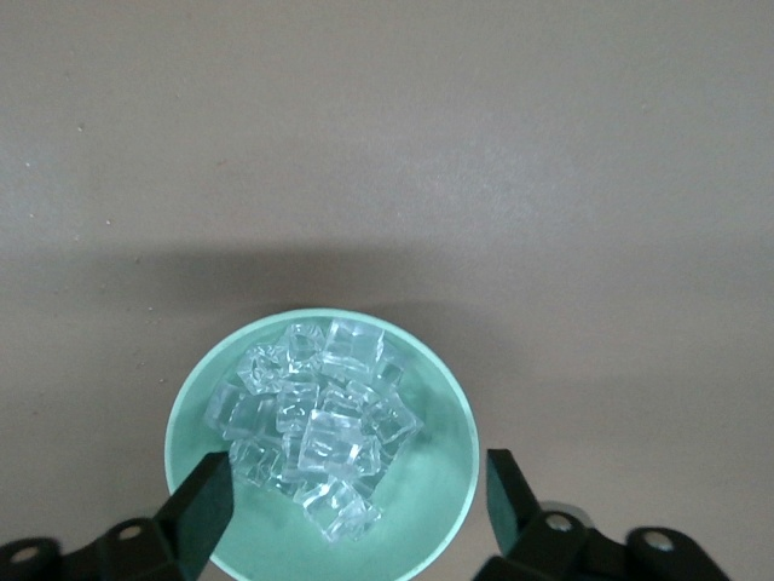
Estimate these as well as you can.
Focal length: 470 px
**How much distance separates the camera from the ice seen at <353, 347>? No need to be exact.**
22 centimeters

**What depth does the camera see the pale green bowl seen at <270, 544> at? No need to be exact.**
23 centimeters

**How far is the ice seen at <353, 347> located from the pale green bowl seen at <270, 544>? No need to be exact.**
11 centimeters

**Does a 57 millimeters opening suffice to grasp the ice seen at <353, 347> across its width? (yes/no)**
yes

